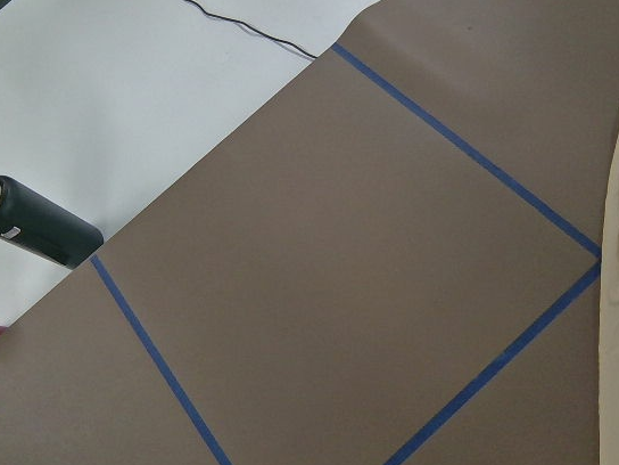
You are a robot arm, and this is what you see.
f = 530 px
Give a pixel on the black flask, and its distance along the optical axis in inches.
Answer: x=18, y=221, 25 in
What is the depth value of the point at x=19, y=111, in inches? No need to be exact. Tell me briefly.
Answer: Approximately 36 in.
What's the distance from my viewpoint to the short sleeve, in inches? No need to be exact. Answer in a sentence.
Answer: I can't spot any short sleeve.
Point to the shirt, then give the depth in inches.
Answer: I'd need a view that shows the shirt, and this one doesn't.
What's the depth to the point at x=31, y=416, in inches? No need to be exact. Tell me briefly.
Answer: Estimated at 23 in.
